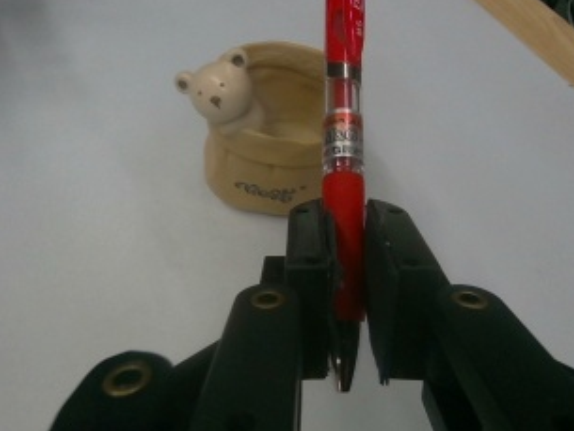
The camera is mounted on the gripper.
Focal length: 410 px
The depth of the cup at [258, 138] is 0.190 m.
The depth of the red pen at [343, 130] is 0.105 m.
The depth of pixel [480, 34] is 0.349 m.
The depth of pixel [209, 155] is 0.231 m.
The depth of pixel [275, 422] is 0.048 m.
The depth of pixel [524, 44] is 0.347 m.
